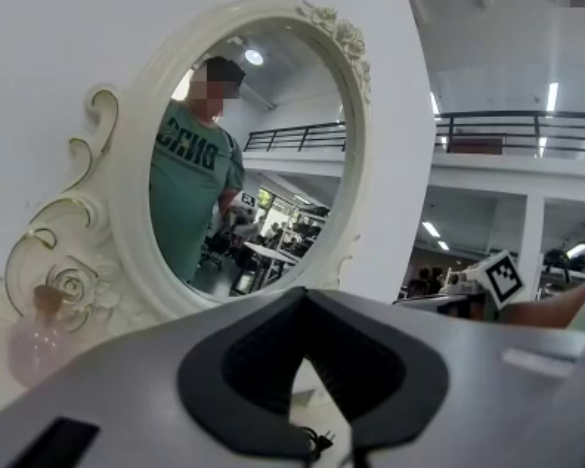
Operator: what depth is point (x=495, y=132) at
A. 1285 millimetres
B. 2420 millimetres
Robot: B
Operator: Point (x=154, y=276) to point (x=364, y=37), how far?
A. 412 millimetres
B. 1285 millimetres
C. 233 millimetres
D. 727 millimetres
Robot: D
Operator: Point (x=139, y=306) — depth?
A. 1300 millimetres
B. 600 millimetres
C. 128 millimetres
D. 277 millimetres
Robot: D
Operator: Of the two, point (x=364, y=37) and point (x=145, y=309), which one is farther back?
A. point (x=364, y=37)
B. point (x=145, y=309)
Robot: A
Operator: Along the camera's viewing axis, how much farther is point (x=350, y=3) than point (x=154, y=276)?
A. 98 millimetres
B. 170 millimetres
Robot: A
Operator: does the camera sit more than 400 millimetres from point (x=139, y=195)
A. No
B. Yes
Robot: A
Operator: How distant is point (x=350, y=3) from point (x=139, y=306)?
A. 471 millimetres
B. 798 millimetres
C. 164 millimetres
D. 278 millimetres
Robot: B
